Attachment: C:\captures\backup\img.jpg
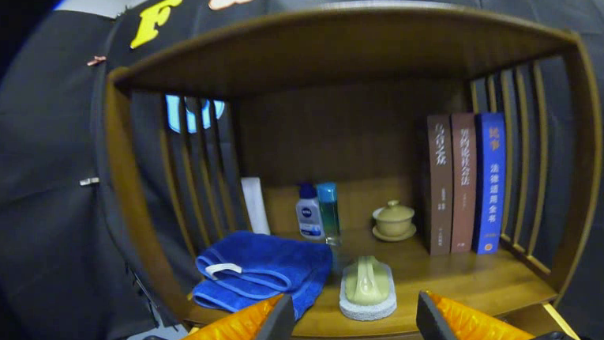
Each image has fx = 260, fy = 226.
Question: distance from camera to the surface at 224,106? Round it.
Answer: 55 centimeters

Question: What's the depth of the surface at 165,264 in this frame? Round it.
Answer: 29 centimeters

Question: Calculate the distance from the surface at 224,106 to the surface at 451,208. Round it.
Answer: 51 centimeters

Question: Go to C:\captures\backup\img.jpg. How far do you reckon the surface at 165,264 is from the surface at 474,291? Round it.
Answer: 42 centimeters

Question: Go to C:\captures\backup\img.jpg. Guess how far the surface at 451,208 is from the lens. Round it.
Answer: 36 centimeters

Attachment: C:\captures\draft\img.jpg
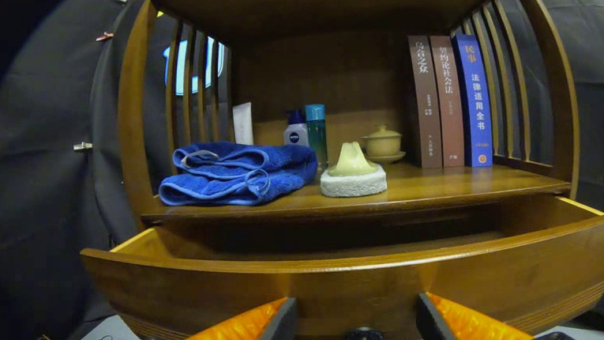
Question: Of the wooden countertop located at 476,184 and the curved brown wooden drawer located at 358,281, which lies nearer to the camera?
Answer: the curved brown wooden drawer

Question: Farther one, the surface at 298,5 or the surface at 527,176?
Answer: the surface at 298,5

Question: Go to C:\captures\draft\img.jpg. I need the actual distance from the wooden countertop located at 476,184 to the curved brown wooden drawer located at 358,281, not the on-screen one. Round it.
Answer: 21 centimeters

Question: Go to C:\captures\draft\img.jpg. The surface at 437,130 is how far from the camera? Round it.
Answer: 38 centimeters

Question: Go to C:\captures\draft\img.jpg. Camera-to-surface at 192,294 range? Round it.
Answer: 15 centimeters

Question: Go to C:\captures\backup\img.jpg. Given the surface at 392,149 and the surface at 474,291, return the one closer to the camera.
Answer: the surface at 474,291

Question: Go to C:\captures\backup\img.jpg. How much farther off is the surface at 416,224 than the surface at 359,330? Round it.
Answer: 26 centimeters

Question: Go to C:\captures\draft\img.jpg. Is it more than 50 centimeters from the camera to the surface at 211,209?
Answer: no

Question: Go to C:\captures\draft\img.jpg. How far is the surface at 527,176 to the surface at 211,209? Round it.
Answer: 39 centimeters

